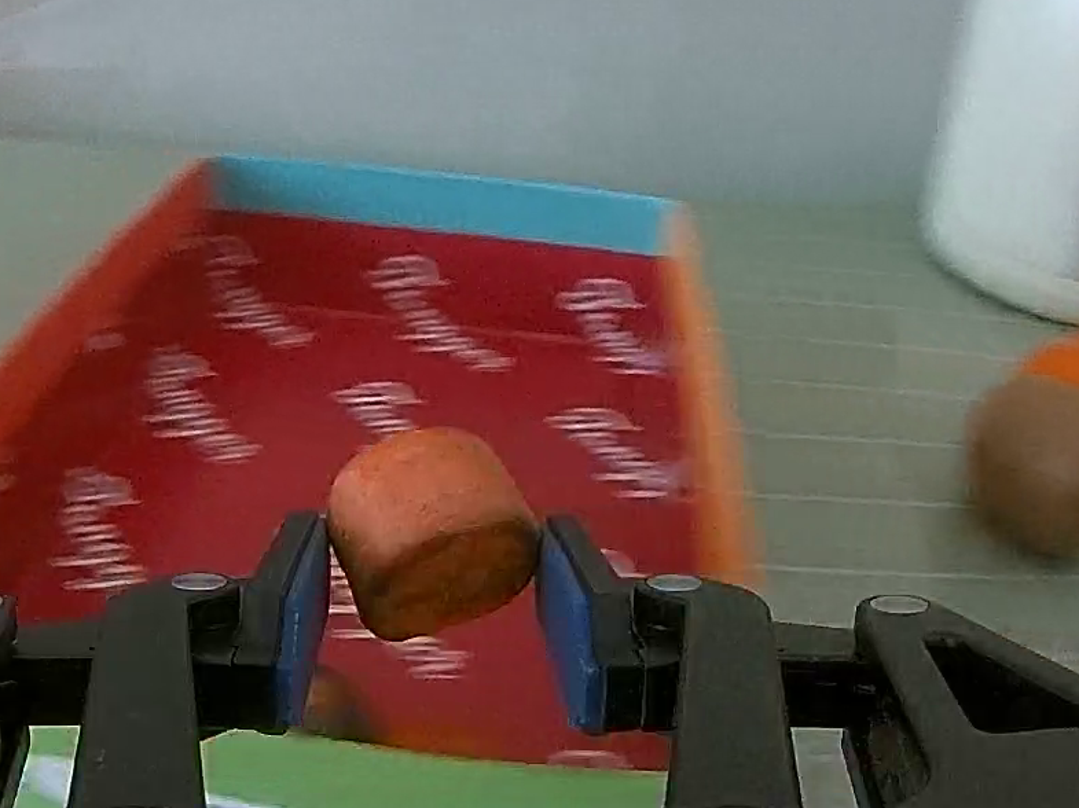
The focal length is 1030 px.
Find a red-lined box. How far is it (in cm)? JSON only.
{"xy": [382, 388], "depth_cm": 33.9}
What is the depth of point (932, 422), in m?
0.336
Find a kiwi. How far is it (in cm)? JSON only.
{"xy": [1052, 463], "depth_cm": 25.6}
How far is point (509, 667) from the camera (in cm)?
23.4
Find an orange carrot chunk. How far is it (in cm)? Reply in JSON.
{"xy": [430, 548], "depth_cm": 13.2}
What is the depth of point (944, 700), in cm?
7.5
